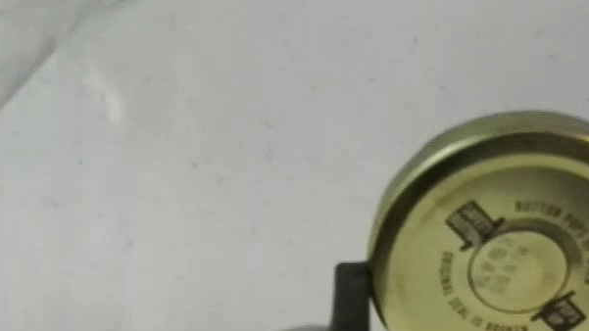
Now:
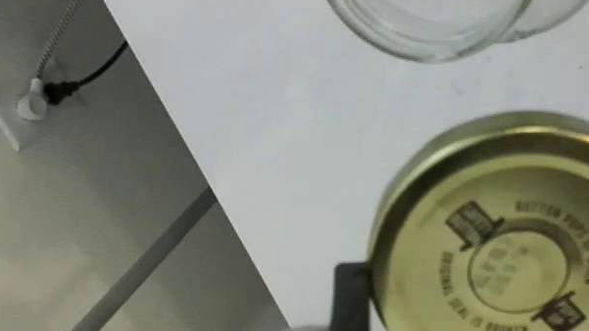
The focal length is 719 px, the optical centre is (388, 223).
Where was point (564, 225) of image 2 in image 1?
moved
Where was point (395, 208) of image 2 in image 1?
moved
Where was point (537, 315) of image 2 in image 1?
moved
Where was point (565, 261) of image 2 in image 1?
moved
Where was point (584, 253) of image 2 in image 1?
moved
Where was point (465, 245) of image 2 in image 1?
moved
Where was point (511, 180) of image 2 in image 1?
moved
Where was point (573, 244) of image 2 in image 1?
moved
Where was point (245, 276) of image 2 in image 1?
out of view
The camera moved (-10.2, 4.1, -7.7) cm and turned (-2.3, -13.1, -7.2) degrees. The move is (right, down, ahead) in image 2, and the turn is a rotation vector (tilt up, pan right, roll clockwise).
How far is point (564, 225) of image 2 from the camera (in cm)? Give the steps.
In image 1: it moved, so can't triangulate
Depth by eye ≈ 15.0 cm
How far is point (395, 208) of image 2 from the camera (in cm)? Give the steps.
In image 1: it moved, so can't triangulate
Depth by eye ≈ 14.9 cm
